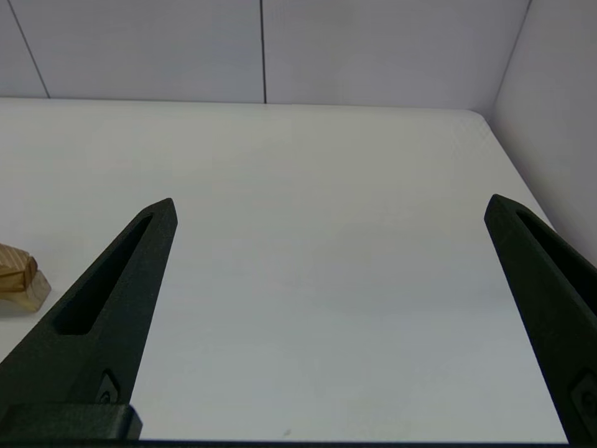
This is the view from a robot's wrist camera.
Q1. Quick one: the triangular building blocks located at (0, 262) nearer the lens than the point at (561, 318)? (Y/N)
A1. N

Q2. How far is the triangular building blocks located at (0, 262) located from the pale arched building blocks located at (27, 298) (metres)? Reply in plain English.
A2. As the crow flies, the triangular building blocks located at (0, 262) to the pale arched building blocks located at (27, 298) is 0.039 metres.

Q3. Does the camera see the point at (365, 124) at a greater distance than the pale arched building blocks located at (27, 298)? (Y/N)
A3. Y

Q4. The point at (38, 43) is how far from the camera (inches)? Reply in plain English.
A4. The depth of the point at (38, 43) is 25.7 inches.

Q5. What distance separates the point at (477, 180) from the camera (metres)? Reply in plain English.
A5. The point at (477, 180) lies at roughly 0.540 metres from the camera.

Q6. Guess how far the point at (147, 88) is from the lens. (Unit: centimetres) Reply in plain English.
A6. The range from the camera to the point at (147, 88) is 69.9 centimetres.

